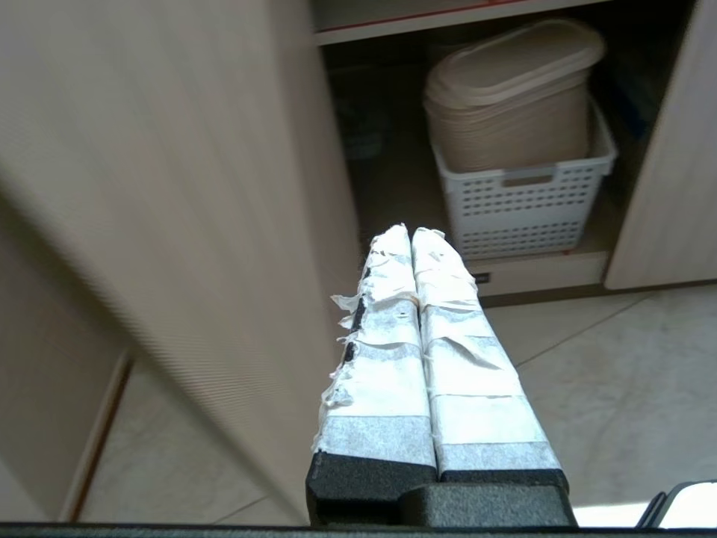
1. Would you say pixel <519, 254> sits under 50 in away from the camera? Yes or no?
Yes.
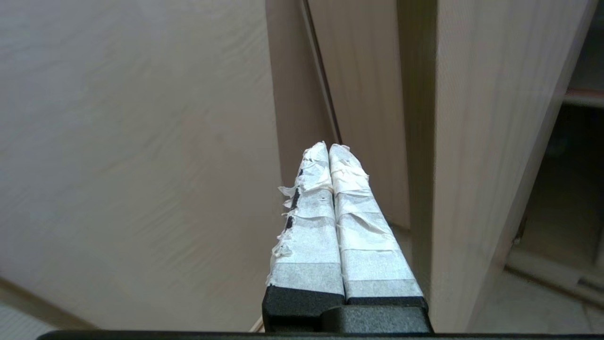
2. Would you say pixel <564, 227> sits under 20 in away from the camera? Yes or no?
No.
